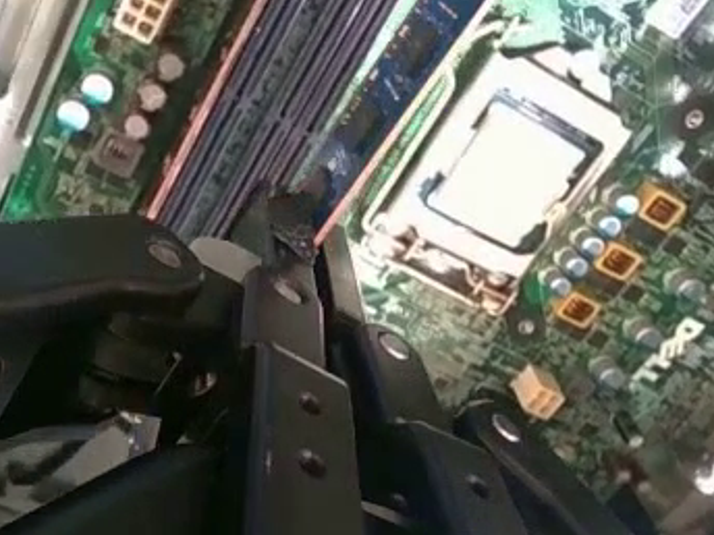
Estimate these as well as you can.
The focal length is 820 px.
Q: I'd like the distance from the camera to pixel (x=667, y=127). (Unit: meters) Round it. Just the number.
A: 0.23
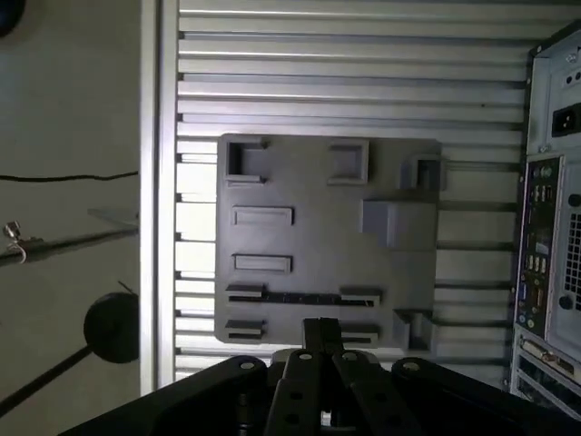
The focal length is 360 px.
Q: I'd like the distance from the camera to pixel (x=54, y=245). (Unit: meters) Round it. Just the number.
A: 0.51
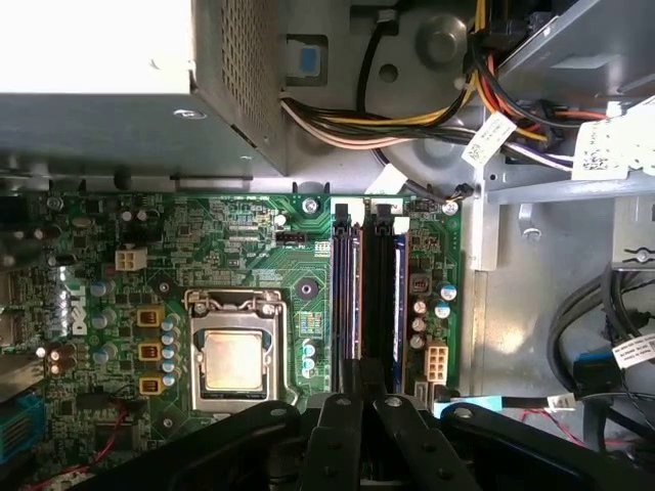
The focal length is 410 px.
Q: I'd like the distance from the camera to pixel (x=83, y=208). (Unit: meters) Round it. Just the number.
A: 0.21
